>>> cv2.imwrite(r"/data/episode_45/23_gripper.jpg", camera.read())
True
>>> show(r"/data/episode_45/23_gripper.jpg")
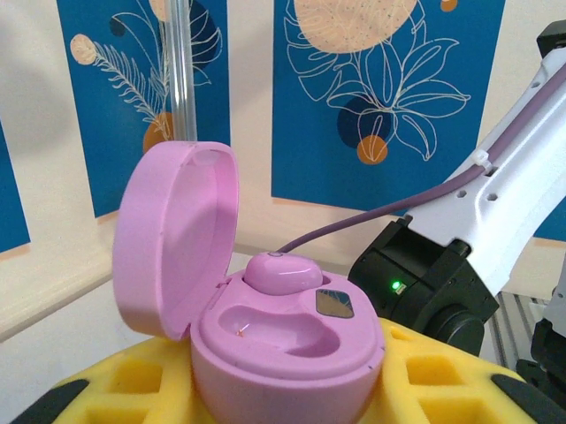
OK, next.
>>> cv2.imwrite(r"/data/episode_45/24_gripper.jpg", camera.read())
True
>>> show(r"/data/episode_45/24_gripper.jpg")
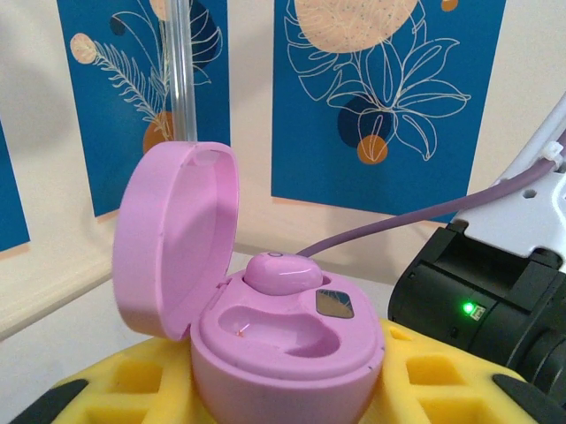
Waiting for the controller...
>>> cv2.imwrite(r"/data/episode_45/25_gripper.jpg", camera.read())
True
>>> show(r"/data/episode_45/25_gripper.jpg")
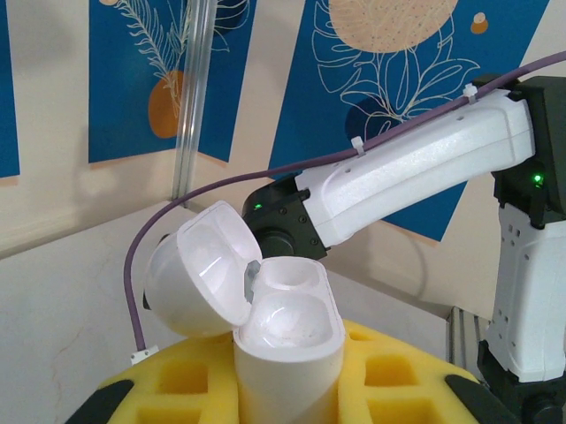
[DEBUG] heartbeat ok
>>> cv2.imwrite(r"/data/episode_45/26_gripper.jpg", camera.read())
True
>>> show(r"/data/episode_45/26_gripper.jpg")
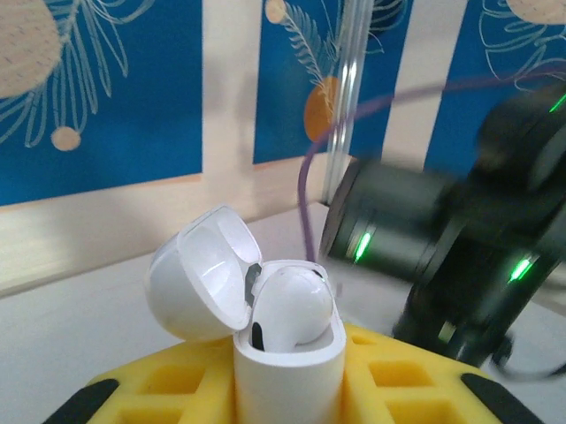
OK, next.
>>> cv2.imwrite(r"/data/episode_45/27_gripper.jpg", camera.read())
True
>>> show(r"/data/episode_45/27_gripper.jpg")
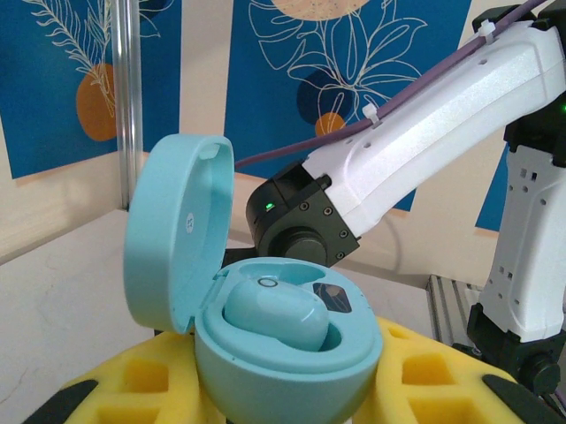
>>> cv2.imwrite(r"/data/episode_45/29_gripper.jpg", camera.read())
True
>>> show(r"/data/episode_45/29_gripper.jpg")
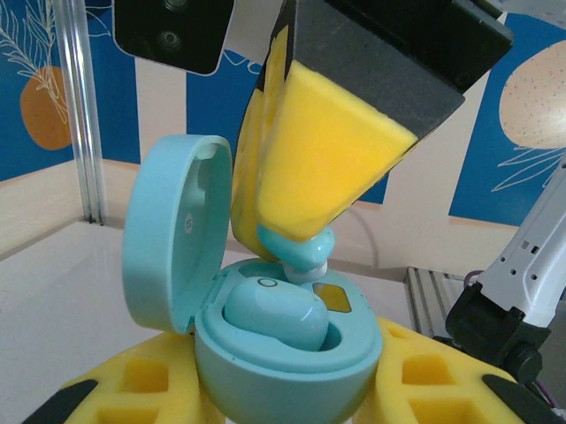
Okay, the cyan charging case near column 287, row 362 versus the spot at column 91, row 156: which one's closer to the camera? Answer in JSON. {"result": "cyan charging case near column 287, row 362"}
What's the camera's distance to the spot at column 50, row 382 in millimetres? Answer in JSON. {"result_mm": 398}
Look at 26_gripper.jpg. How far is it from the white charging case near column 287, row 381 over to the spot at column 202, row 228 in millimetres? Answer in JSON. {"result_mm": 34}
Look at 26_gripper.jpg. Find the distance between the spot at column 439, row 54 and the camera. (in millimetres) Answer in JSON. {"result_mm": 709}
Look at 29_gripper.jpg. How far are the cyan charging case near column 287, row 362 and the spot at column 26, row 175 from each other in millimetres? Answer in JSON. {"result_mm": 778}
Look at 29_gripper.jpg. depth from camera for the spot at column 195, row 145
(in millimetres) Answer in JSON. {"result_mm": 67}
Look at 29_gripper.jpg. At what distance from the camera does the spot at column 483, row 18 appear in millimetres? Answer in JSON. {"result_mm": 100}
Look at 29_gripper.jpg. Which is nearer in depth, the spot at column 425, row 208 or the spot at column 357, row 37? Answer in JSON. {"result": "spot at column 357, row 37"}
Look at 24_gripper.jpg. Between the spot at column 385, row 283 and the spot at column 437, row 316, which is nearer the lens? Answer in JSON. {"result": "spot at column 437, row 316"}
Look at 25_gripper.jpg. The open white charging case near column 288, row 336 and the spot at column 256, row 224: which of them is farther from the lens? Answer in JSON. {"result": "spot at column 256, row 224"}
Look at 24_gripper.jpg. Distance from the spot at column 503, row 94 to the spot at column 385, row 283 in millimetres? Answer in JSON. {"result_mm": 443}
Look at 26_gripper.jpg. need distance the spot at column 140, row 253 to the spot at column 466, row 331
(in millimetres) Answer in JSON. {"result_mm": 600}
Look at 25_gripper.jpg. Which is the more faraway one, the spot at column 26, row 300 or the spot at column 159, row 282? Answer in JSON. {"result": "spot at column 26, row 300"}
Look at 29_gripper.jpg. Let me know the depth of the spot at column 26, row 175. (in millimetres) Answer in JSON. {"result_mm": 655}
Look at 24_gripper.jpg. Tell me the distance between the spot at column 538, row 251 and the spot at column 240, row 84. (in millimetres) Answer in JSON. {"result_mm": 730}
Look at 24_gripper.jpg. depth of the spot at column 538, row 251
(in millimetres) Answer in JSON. {"result_mm": 172}
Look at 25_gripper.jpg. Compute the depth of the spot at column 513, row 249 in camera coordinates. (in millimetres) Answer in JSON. {"result_mm": 333}
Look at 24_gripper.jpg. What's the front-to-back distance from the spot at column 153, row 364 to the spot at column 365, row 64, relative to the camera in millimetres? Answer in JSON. {"result_mm": 610}
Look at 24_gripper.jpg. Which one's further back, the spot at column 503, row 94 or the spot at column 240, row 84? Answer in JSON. {"result": "spot at column 240, row 84"}
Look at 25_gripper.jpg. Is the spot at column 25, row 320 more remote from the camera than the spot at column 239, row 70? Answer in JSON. {"result": false}
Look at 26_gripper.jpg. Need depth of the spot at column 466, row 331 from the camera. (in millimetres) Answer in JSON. {"result_mm": 199}
